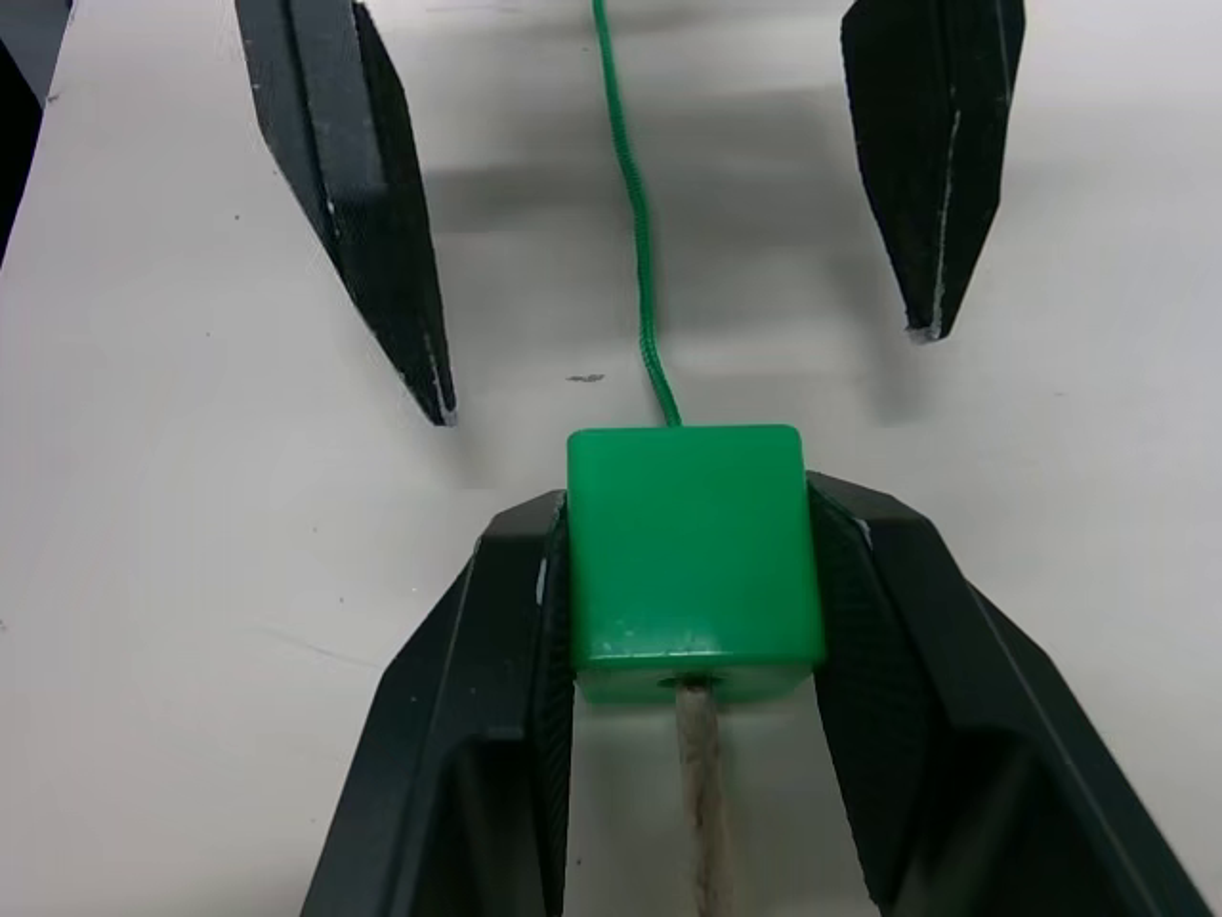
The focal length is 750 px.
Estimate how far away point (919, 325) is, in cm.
10.4
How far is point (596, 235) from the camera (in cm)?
13.0
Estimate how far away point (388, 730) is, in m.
0.060
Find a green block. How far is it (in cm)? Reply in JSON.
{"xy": [690, 516], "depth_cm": 8.4}
